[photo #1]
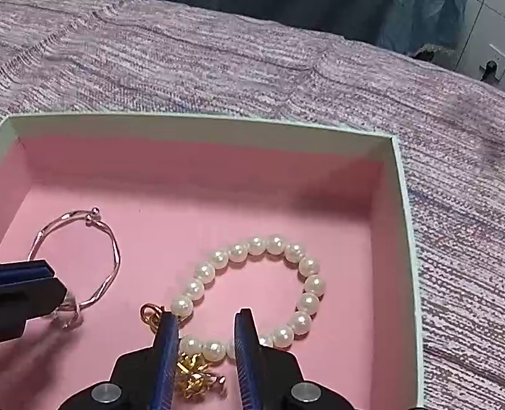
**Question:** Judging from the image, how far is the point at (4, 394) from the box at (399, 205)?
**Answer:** 184 millimetres

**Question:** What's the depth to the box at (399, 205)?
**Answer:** 137 millimetres

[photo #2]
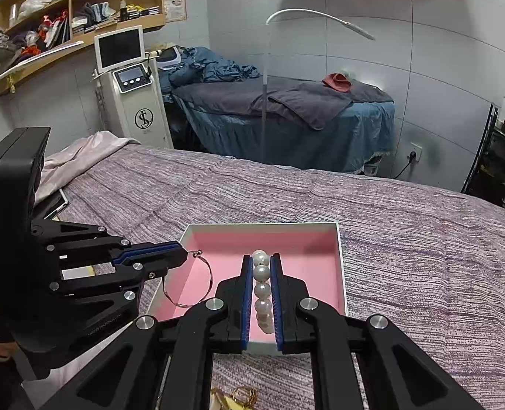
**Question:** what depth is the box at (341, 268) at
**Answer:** 213 millimetres

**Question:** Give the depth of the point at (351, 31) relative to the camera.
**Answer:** 971 millimetres

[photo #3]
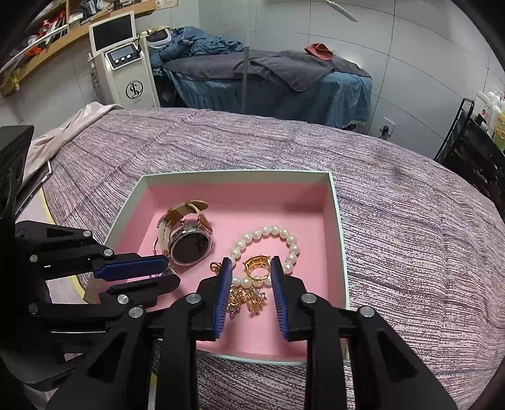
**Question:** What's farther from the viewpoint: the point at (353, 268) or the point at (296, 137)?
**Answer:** the point at (296, 137)

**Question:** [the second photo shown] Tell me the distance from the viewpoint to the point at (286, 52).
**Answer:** 1464 millimetres

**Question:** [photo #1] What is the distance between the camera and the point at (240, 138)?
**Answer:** 170 millimetres

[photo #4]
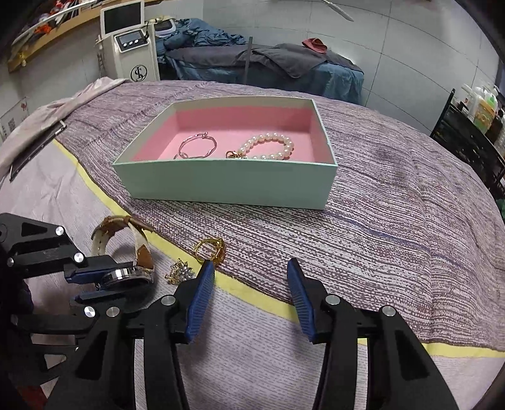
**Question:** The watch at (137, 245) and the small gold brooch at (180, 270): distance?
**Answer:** 37 millimetres

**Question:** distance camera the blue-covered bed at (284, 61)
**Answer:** 645 millimetres

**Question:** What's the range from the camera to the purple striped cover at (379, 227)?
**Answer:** 148 millimetres

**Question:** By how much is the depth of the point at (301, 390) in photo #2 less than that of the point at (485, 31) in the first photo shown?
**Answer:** 802 millimetres

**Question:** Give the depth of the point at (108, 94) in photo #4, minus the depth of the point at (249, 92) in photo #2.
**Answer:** -678 millimetres

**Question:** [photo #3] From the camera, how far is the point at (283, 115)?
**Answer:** 717 millimetres

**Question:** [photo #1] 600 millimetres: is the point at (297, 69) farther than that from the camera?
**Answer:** no

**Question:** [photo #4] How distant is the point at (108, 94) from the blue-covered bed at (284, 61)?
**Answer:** 672 millimetres

